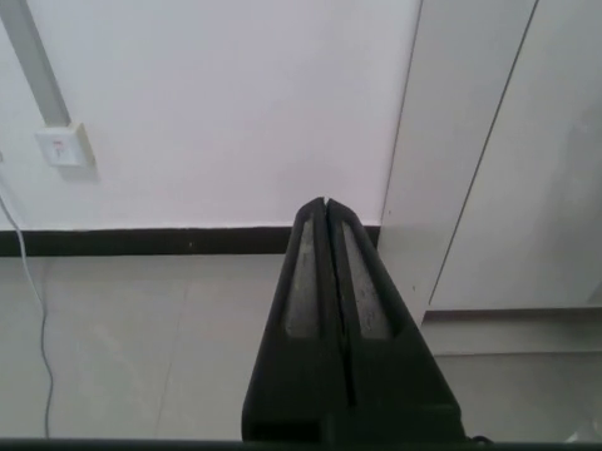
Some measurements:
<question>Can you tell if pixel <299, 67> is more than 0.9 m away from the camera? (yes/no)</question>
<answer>No</answer>
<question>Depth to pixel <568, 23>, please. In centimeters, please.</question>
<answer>29.2</answer>
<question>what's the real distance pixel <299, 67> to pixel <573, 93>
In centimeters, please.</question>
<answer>30.3</answer>
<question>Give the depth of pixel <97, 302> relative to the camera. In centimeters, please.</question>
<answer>61.5</answer>
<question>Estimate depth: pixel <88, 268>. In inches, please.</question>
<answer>25.8</answer>
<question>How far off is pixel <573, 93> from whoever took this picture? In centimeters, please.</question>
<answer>32.9</answer>
